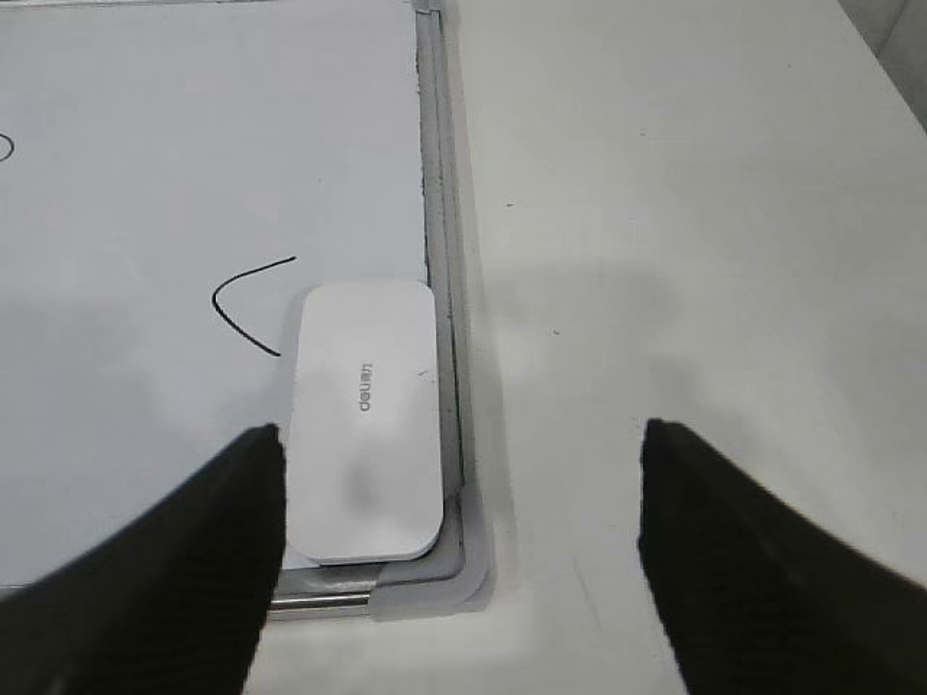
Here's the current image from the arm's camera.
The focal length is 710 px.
For the fingers to line up with the eraser seen at column 365, row 420, the hand should shift 3.6 centimetres left.
Depth-wise, along the approach, the eraser seen at column 365, row 420 lies in front of the fingers by 15.1 centimetres.
